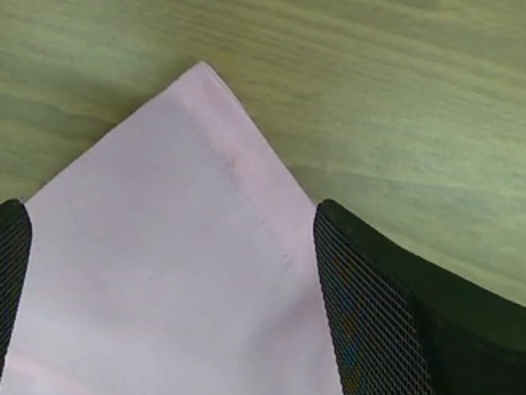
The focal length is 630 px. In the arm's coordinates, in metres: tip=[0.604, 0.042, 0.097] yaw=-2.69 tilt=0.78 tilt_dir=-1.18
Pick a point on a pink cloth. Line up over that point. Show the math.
Pink cloth: at (170, 383)
Where the gripper would land: (166, 169)
Gap right in the image ~ 0.001 m
Gap up in the image ~ -0.080 m
Image right, in the arm's axes = (cos(yaw), sin(yaw)) = (cos(-2.69), sin(-2.69)) = (-0.900, -0.436)
Image up, in the arm's axes = (-sin(yaw), cos(yaw)) = (0.436, -0.900)
Move = gap right * image right + gap up * image up = 0.001 * (-0.900, -0.436) + (-0.080) * (0.436, -0.900) = (-0.036, 0.072) m
Target = tip + move = (0.604, 0.042) + (-0.036, 0.072) = (0.568, 0.114) m
Distance to move = sqrt((-0.036)**2 + 0.072**2) = 0.080 m
Already lined up (within 0.02 m)? 0.080 >= 0.02, so no
